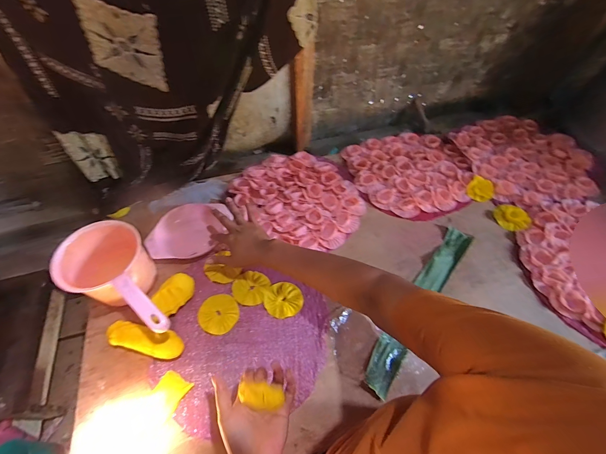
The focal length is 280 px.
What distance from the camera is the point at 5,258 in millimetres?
913

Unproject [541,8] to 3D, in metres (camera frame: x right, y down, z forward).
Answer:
(0.676, -0.621, 0.803)

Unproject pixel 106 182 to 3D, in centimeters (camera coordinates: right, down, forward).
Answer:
(-49.9, -11.4, 72.0)

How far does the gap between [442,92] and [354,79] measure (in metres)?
0.348

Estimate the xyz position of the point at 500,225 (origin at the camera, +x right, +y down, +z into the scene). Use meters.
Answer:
(0.494, -0.005, 0.709)

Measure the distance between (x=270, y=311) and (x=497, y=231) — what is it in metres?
0.577

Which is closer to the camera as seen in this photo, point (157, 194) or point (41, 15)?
point (41, 15)

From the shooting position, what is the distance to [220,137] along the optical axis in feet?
2.293

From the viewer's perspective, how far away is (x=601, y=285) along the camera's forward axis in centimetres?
101.8

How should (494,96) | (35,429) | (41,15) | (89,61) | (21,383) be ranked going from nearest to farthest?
(41,15) < (89,61) < (21,383) < (35,429) < (494,96)

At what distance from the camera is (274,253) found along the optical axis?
50.1cm

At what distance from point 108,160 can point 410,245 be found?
74.8cm

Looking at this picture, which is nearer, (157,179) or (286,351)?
(286,351)

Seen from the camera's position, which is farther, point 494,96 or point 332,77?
point 494,96

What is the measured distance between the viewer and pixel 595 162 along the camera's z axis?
2.615ft

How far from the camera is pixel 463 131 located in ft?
2.851

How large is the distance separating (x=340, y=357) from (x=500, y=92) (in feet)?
3.965

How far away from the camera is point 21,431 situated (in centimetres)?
58.0

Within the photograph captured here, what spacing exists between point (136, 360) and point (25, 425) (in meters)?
0.361

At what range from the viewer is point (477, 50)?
2.895 ft

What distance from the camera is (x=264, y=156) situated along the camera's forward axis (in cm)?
94.6

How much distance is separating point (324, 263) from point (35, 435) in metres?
0.750

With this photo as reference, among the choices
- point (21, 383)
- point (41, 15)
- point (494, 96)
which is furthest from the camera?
point (494, 96)
